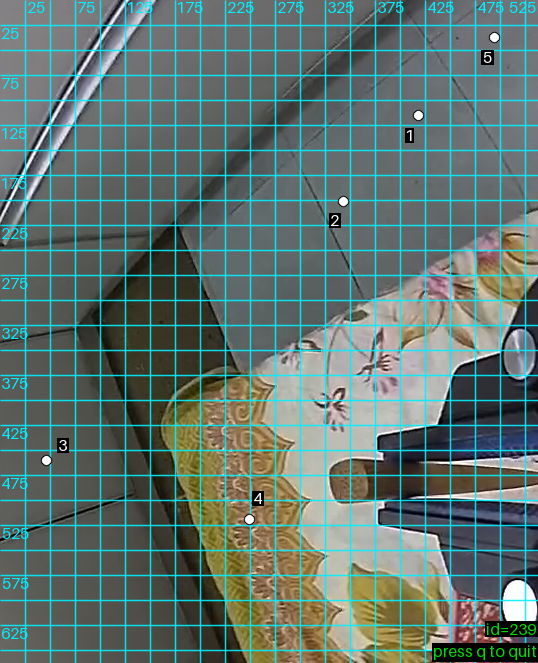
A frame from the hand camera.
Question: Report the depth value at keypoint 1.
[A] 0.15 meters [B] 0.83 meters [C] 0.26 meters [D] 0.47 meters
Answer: B

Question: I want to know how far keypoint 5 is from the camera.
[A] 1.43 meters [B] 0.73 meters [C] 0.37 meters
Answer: B

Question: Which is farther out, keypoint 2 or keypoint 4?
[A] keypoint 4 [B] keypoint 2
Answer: B

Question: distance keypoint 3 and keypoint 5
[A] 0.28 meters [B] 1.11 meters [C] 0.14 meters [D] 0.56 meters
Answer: B

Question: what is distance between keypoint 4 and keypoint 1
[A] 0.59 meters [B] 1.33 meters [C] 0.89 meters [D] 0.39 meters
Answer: A

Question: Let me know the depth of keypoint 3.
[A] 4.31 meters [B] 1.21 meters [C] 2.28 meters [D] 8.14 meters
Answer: B

